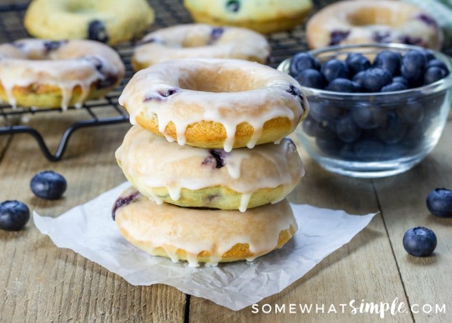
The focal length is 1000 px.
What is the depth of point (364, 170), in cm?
50.9
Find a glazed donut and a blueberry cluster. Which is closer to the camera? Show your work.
Glazed donut: pixel (214, 103), depth ~ 40.3 cm
Blueberry cluster: pixel (368, 72), depth ~ 49.9 cm
Compare the depths: 40.3 < 49.9
Closer to the camera: glazed donut
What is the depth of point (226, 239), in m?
0.419
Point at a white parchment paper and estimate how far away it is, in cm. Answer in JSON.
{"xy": [203, 281], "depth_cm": 41.6}
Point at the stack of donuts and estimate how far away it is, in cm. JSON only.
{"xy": [209, 159], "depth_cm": 41.4}
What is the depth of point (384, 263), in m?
0.434
